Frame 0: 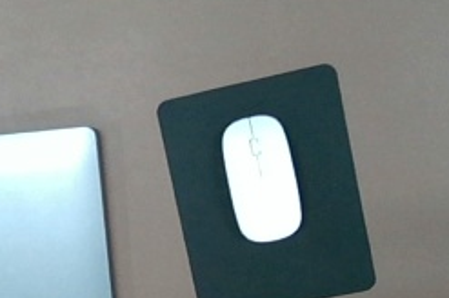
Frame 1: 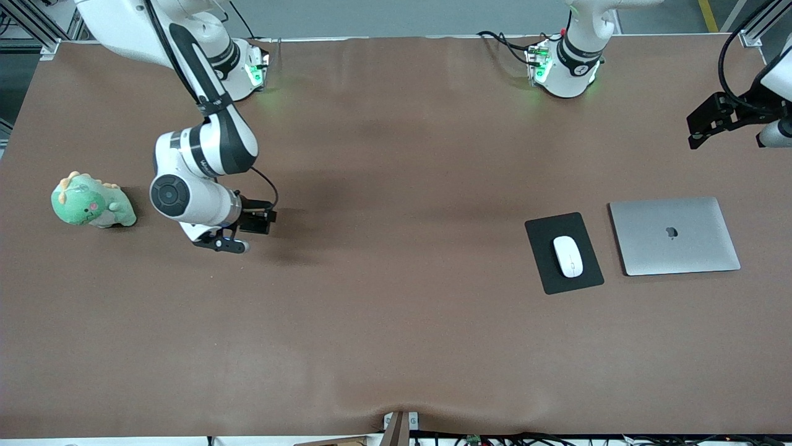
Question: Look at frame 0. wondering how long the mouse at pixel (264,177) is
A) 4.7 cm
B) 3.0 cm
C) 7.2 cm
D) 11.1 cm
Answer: D

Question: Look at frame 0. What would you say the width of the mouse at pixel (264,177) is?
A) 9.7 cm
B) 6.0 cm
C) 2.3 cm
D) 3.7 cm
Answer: B

